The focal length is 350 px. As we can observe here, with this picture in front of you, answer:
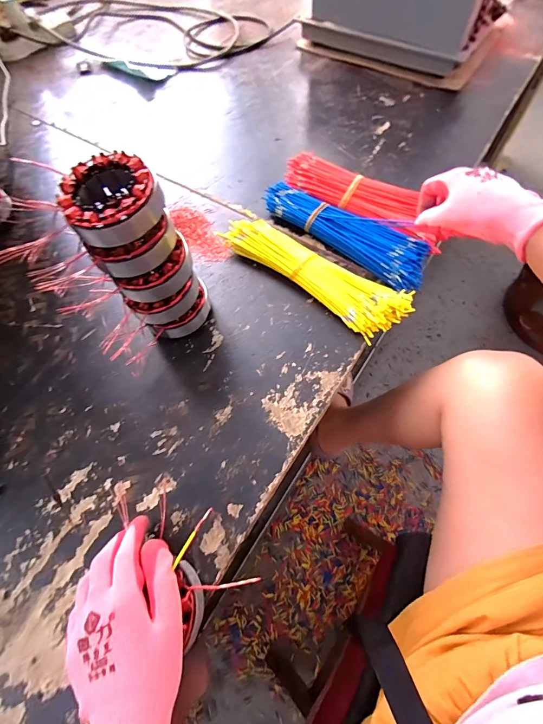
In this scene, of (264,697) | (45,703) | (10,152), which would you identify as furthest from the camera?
(264,697)

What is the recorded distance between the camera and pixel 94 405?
16.87 inches

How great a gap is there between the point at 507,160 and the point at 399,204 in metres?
1.214

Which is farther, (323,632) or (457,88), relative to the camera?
(323,632)

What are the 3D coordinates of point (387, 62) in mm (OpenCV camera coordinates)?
(222, -575, 674)

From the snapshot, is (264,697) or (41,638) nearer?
(41,638)

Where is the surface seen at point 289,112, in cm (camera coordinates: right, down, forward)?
(3.2, -45.5, 63.9)

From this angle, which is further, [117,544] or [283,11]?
[283,11]

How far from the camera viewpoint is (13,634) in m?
0.331

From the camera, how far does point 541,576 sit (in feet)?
1.143

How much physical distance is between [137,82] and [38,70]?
217 mm

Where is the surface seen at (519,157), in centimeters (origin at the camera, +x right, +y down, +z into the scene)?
(95.3, -78.6, 134.7)

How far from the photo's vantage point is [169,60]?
2.453 ft

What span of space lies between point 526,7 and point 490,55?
0.227 metres

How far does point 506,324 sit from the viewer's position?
103.3 centimetres

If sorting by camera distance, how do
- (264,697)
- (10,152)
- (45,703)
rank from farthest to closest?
(264,697), (10,152), (45,703)

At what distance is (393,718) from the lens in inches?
12.68

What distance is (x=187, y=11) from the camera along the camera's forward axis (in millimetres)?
809

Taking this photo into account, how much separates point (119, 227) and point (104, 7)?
36.76 inches

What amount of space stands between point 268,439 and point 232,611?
0.631m

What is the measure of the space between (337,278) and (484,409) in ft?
0.739

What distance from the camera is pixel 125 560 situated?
293mm

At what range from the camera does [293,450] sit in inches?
15.07
